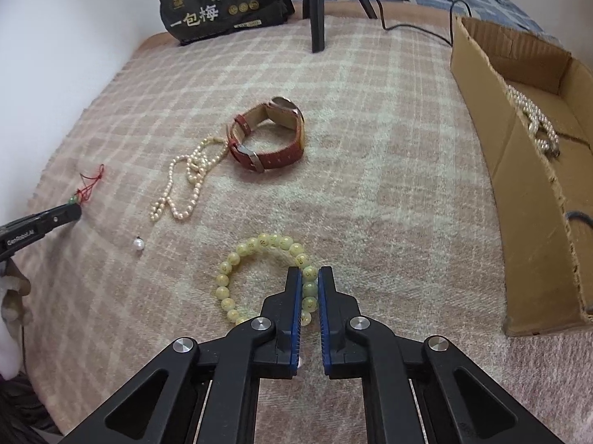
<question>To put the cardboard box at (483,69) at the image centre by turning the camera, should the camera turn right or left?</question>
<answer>Right</answer>
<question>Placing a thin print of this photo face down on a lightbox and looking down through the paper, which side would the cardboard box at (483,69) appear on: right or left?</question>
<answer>Left</answer>
